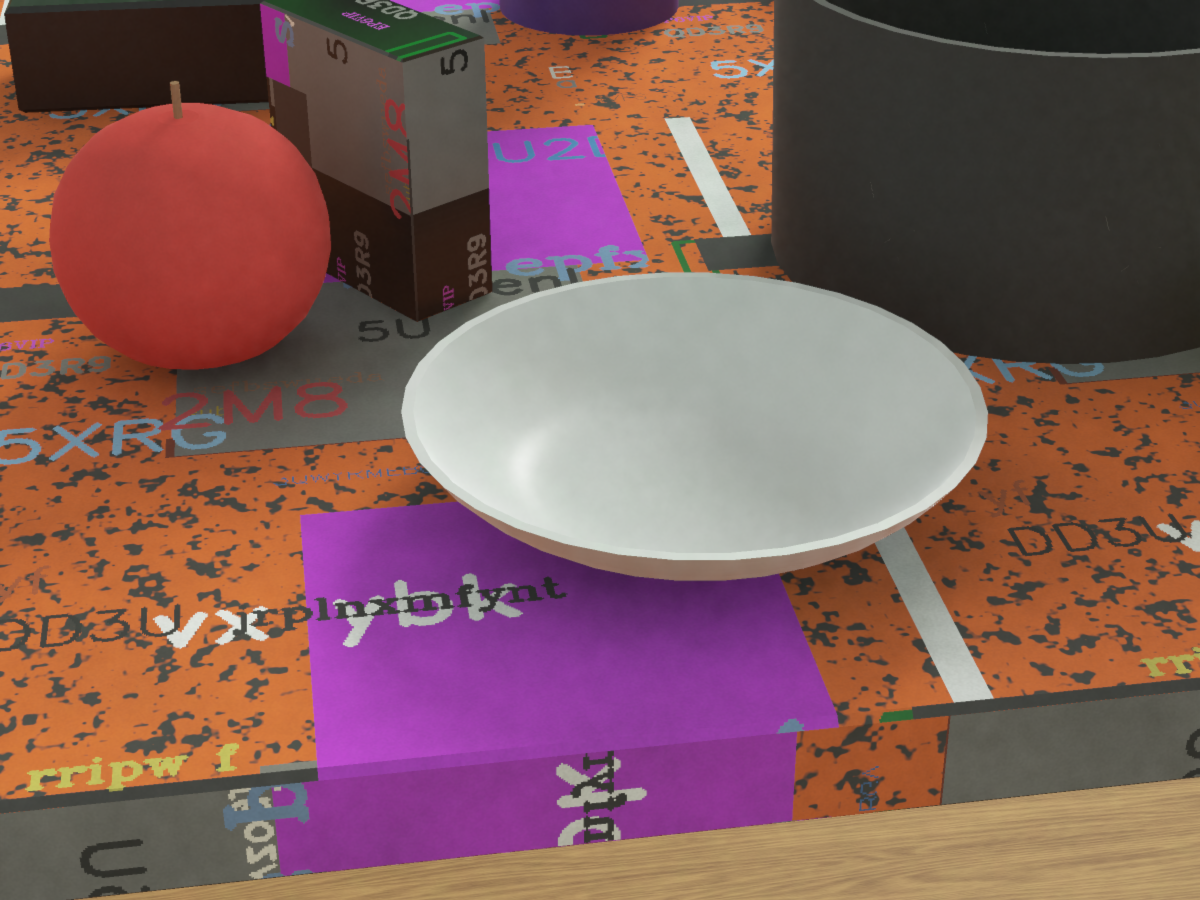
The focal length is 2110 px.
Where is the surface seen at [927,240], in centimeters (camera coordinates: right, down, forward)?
(9.5, -6.1, 61.2)

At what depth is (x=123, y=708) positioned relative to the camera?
1.574ft

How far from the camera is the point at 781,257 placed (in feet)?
2.21

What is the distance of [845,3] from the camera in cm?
71.0

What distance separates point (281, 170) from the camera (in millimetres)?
590

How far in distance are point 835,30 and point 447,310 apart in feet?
0.48

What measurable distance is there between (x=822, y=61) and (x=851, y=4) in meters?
0.10

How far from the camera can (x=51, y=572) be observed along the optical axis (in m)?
0.53

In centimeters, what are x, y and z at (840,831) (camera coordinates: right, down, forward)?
(18.0, 28.6, 158.2)

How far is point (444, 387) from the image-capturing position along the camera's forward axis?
0.56 m

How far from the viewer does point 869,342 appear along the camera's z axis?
0.59m

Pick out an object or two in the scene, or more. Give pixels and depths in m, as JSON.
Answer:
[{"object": "box", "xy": [388, 144], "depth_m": 0.621}]

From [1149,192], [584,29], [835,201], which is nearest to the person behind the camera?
[1149,192]

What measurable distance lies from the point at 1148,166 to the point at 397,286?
0.733ft

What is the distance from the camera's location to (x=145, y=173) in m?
0.57

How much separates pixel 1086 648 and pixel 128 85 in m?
0.45

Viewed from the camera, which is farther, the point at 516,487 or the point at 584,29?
the point at 584,29

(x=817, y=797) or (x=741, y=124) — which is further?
(x=741, y=124)
